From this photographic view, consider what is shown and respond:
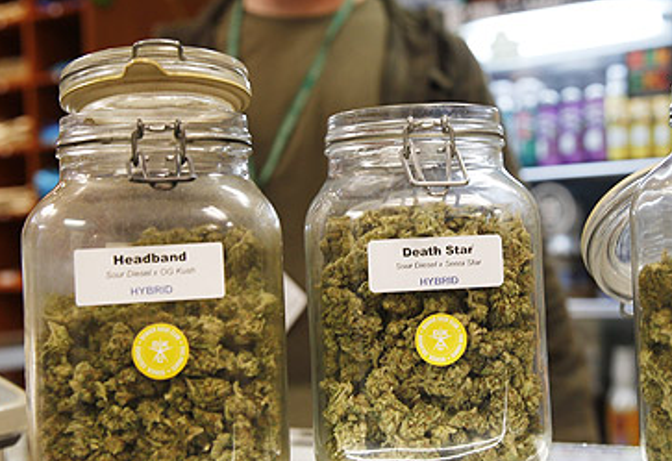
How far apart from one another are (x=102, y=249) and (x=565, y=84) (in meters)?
2.41

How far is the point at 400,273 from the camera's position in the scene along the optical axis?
68 cm

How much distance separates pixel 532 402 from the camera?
2.36ft

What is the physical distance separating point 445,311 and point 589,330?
204 centimetres

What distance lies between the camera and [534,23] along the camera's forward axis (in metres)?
2.88

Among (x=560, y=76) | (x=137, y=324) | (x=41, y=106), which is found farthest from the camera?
(x=41, y=106)

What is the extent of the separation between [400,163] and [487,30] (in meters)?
2.35

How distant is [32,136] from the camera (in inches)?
173

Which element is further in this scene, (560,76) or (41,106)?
(41,106)

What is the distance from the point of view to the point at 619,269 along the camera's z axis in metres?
0.80

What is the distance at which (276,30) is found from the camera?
1.65 meters

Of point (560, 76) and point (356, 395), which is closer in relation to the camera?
point (356, 395)

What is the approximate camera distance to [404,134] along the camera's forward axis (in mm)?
736

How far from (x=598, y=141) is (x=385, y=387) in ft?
7.51

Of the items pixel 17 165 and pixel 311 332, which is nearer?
pixel 311 332

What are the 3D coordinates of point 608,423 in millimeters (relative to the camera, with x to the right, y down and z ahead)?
(812, 576, 2683)

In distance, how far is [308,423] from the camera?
4.20 ft

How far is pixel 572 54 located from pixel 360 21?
1394mm

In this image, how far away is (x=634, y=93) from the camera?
8.81 feet

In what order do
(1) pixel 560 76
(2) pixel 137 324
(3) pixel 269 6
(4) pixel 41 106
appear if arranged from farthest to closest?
1. (4) pixel 41 106
2. (1) pixel 560 76
3. (3) pixel 269 6
4. (2) pixel 137 324

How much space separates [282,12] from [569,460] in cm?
107

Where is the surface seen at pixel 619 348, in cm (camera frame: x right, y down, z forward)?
(81, 34, 257)

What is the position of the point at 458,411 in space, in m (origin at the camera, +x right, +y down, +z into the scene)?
(0.09, 0.14, 0.69)
